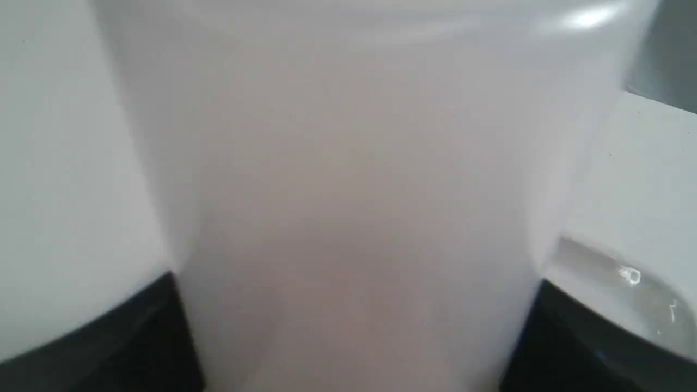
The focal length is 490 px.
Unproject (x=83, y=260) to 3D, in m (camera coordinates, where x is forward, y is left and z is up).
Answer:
(0.201, 0.109, -0.032)

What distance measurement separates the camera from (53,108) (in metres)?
0.267

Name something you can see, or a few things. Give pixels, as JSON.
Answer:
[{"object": "bottle", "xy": [348, 163]}]

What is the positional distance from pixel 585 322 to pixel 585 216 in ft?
0.654

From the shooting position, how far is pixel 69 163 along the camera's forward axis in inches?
9.43

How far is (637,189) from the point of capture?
0.288 m

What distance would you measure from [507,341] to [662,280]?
0.602 feet

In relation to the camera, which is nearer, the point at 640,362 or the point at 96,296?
the point at 640,362

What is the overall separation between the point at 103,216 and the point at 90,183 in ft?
0.077

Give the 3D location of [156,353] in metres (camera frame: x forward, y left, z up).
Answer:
(0.082, 0.033, -0.029)

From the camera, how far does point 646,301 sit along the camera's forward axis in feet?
0.743

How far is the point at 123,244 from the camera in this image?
21.0 cm

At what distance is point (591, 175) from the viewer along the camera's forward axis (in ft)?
0.956

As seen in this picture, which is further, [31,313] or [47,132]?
[47,132]

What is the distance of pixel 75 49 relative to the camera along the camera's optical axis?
0.310 metres

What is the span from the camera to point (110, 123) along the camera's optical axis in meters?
0.266

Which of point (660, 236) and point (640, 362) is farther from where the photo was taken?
point (660, 236)

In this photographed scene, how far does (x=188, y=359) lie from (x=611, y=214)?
24.6cm
